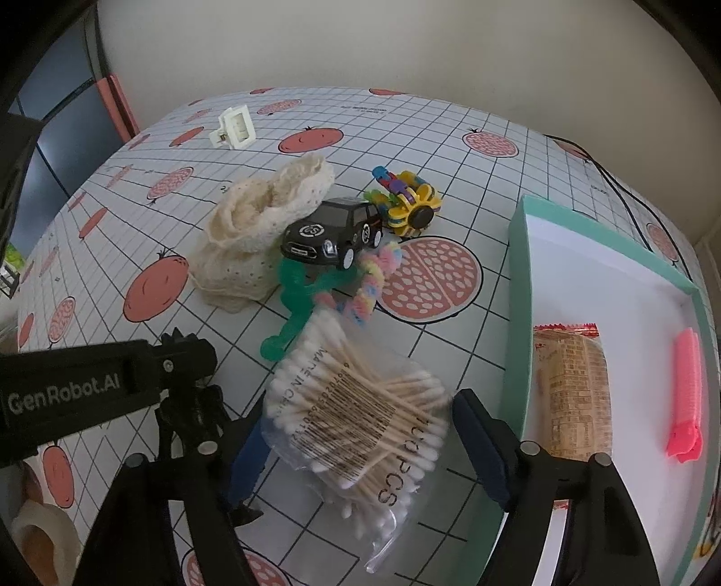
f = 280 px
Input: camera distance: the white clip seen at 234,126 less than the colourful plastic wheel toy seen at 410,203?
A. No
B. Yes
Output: A. No
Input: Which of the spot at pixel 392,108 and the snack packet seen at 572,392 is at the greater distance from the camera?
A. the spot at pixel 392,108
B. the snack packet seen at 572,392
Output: A. the spot at pixel 392,108
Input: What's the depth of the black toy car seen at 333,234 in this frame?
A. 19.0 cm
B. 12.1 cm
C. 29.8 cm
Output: B. 12.1 cm
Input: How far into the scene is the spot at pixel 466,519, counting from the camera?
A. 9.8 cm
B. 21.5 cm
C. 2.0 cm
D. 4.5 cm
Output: A. 9.8 cm
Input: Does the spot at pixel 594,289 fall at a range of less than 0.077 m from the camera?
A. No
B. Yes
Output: A. No
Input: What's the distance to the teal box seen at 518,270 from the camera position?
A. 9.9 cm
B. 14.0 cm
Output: B. 14.0 cm
